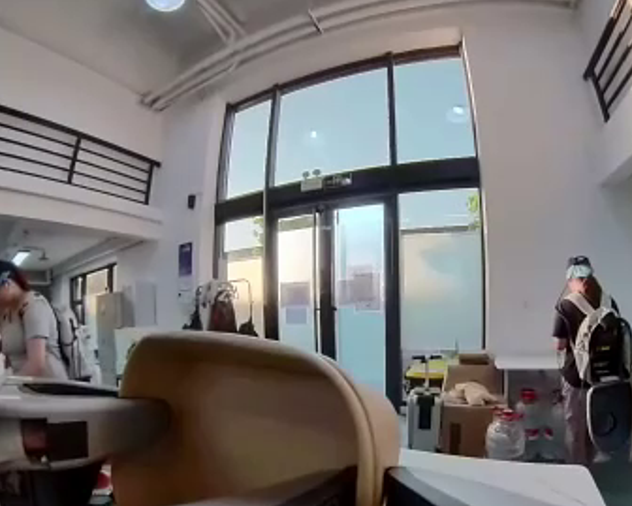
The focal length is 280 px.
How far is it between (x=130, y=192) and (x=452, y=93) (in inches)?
175.02

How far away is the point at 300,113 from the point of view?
381.1 centimetres

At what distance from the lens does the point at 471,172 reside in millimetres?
2625

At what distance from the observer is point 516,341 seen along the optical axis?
1.944m

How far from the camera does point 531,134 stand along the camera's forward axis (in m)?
2.201

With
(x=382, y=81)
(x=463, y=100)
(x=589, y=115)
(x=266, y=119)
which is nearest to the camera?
(x=589, y=115)

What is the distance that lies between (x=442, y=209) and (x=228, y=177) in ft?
9.629

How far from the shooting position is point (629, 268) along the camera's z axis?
5.092 ft

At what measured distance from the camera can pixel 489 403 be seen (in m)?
1.443

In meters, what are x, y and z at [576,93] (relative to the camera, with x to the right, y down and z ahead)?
(2.372, -1.787, 2.028)

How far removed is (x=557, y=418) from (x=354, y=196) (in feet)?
9.386

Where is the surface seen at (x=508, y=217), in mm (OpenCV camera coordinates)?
(1650, -397, 2181)

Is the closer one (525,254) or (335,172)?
(525,254)

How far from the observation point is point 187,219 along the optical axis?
399.3 cm

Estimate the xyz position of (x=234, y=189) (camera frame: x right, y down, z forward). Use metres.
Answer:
(-1.129, -0.894, 4.091)

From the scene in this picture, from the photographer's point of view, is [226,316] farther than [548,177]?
Yes

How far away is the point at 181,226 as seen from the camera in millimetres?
4030

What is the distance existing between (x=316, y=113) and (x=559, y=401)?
4.007 meters

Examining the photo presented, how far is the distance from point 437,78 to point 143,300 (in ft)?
15.924

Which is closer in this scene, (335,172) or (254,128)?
(335,172)

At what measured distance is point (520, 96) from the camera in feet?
7.576

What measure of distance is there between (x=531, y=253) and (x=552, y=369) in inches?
42.39

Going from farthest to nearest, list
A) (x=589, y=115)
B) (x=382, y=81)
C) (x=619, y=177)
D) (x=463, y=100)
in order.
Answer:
(x=382, y=81) > (x=463, y=100) > (x=589, y=115) > (x=619, y=177)
